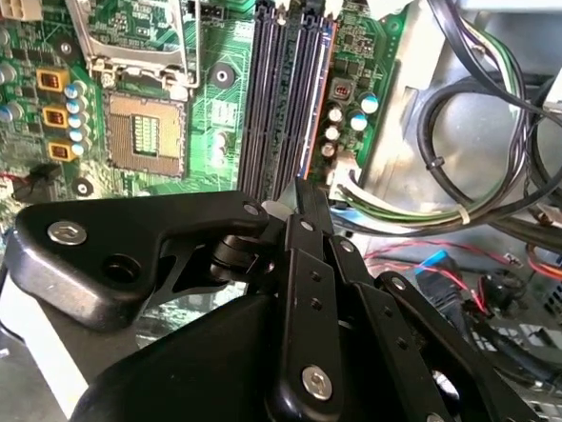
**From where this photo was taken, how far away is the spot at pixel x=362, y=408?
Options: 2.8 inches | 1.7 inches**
2.8 inches

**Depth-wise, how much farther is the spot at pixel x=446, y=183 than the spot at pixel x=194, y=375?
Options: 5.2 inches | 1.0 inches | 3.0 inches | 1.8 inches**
5.2 inches

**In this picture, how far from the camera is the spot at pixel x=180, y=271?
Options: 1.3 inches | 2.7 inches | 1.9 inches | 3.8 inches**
3.8 inches

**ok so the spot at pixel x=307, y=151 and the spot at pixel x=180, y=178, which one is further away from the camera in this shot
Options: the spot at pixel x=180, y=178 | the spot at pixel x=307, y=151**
the spot at pixel x=180, y=178

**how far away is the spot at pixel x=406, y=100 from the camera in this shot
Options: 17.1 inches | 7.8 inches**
7.8 inches

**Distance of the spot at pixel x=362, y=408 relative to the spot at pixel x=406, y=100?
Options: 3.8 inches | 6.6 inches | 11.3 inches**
6.6 inches

